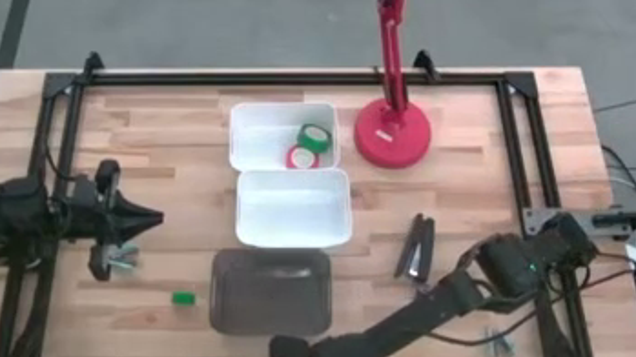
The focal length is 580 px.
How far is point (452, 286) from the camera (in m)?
0.68
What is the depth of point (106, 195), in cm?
89.3
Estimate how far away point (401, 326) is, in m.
0.70
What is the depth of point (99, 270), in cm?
81.8
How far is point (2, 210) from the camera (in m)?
0.78
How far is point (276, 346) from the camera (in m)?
0.89
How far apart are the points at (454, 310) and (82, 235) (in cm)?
53.6
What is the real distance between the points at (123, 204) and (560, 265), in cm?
67.9
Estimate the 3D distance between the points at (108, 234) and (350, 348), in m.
0.39
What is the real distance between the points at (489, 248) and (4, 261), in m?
0.73
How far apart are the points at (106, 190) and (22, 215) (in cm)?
14.1
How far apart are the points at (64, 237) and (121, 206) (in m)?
0.10
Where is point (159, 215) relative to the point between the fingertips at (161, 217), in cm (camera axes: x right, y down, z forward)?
-0.3, -0.3, -0.1
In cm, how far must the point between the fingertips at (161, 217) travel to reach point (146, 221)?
2.4
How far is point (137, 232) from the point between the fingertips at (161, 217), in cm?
4.2
